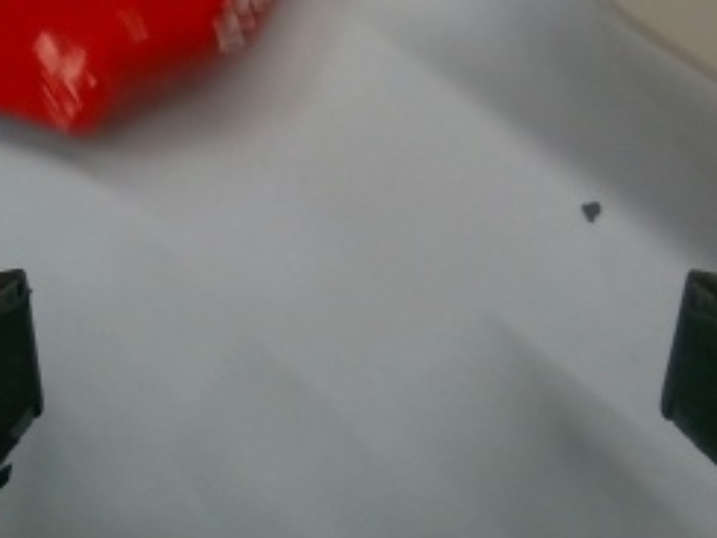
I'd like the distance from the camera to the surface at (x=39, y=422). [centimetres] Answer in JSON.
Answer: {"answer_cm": 11.7}
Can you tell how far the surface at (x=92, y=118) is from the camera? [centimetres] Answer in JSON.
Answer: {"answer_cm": 13.3}
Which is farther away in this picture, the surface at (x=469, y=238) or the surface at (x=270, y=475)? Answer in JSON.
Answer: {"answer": "surface at (x=469, y=238)"}
